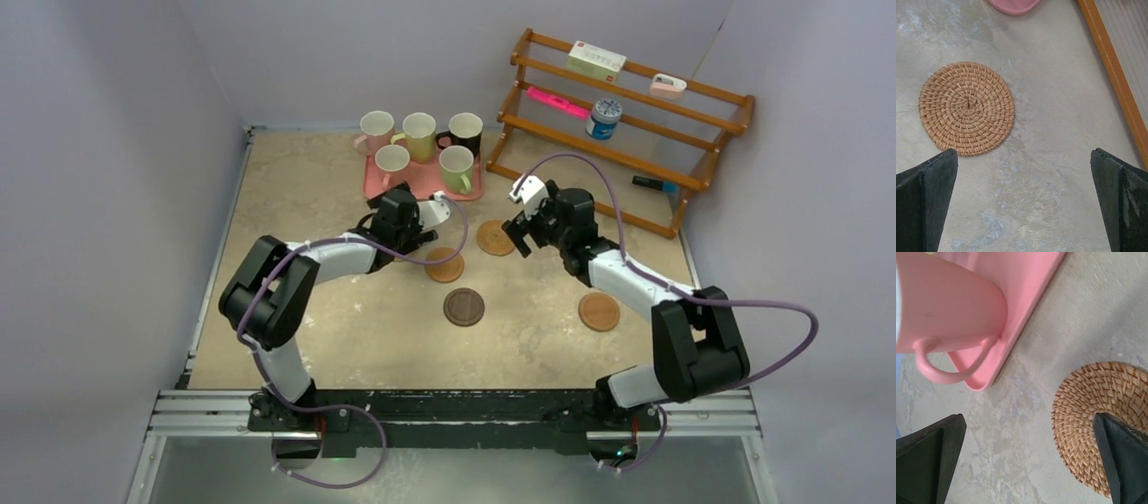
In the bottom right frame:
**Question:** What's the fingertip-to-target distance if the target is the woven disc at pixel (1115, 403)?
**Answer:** Approximately 6.4 centimetres

